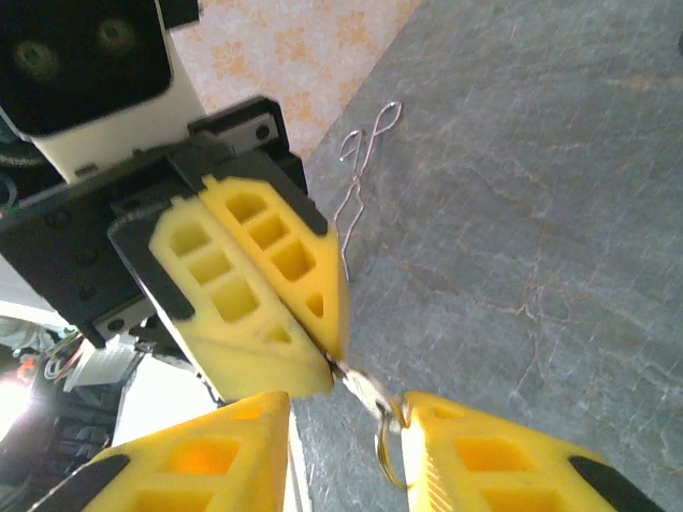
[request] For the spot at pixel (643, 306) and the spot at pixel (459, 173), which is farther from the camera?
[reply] The spot at pixel (459, 173).
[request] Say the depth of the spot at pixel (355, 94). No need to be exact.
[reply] 60 cm.
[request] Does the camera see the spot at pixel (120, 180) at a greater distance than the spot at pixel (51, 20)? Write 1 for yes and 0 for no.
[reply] 1
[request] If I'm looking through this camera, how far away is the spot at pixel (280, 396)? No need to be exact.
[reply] 9 cm.
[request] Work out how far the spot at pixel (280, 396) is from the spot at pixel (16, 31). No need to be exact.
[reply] 10 cm.
